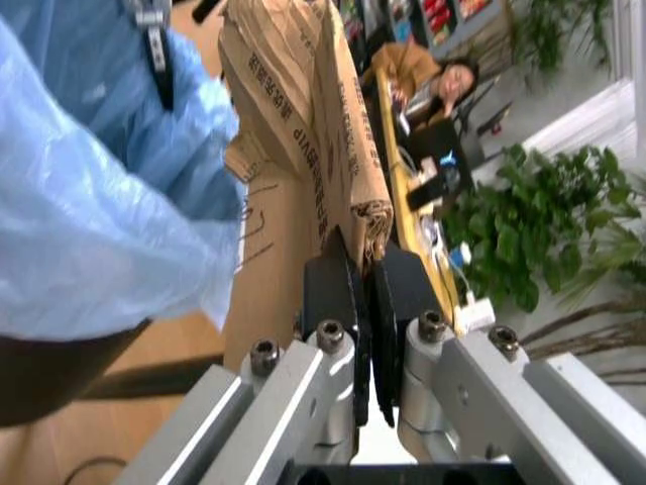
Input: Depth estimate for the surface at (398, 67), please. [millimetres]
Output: 1922 mm
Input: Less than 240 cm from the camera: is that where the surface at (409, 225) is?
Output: yes
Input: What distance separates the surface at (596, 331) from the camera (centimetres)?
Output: 200 cm
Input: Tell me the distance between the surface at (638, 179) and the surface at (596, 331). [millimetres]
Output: 941 mm
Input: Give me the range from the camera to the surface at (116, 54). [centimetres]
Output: 30 cm
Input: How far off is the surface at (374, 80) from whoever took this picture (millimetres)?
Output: 1829 mm
